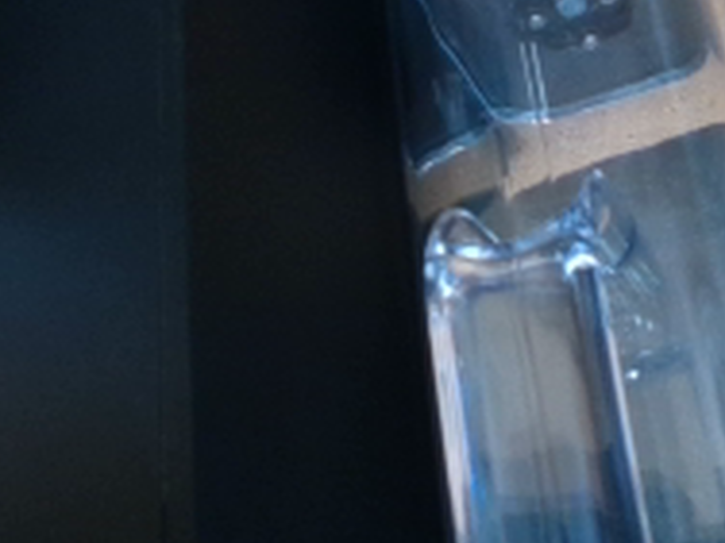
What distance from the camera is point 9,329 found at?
18.8 cm

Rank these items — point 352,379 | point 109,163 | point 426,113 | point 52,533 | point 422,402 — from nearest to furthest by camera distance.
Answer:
point 52,533 < point 109,163 < point 352,379 < point 422,402 < point 426,113

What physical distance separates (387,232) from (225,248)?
0.066m

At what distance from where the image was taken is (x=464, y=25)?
270mm

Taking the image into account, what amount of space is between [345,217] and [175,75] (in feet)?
0.173

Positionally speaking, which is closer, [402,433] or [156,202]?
[156,202]

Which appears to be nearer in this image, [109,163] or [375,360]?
[109,163]

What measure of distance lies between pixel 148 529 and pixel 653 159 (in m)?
0.129

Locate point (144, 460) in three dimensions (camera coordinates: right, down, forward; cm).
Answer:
(-3.1, 2.7, 16.8)

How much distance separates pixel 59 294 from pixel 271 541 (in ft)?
0.167

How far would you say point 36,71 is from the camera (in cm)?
21.0

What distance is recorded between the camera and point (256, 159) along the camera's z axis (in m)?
0.208

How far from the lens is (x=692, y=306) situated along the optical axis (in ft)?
0.734

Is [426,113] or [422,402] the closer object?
[422,402]

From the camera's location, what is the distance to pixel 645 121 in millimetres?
242

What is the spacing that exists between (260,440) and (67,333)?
1.35 inches

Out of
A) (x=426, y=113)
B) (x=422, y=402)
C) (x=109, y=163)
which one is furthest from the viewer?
(x=426, y=113)

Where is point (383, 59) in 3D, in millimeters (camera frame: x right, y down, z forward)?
(5, -50, 278)

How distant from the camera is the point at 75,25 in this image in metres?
0.210

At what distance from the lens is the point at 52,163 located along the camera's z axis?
0.654 ft

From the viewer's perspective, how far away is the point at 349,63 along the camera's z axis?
25.9 cm

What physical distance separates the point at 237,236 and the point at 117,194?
0.068 feet

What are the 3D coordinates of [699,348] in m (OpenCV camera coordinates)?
(0.062, 0.014, 0.220)
